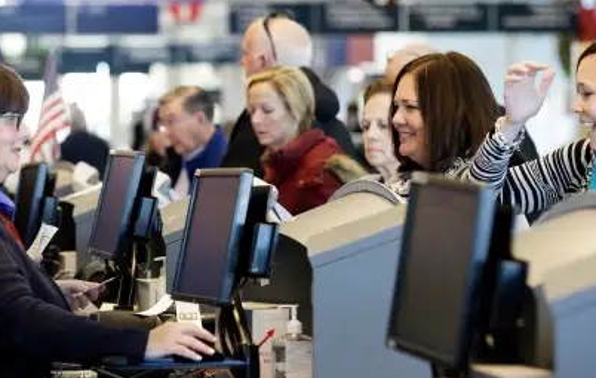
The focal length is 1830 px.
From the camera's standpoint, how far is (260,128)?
685cm

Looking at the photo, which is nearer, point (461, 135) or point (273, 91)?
point (461, 135)

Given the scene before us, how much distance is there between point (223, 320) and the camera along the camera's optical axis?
4364mm

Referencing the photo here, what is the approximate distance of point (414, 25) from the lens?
21.3 m

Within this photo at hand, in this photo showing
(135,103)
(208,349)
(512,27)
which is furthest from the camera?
(135,103)

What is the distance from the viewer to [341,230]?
4.08 meters

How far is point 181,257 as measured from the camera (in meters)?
4.61

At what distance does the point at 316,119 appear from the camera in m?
7.61

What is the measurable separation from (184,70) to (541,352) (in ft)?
148

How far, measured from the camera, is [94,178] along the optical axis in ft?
34.4

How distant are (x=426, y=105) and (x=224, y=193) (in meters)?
0.65

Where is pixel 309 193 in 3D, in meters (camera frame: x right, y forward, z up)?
(0.04, 6.42, -0.02)

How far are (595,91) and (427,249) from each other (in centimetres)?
120

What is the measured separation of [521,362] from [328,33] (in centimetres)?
1816

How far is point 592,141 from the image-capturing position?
4354mm

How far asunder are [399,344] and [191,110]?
7005 mm

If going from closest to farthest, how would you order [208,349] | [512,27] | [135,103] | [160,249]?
[208,349], [160,249], [512,27], [135,103]

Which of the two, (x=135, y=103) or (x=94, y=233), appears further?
(x=135, y=103)

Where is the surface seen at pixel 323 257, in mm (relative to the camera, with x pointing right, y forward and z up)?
(57, 4034, -150)

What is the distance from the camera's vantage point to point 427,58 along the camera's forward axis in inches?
191

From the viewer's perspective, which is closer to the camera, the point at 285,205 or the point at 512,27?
the point at 285,205

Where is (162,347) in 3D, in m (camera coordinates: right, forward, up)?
(-0.30, 4.05, -0.35)

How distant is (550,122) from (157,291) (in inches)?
758
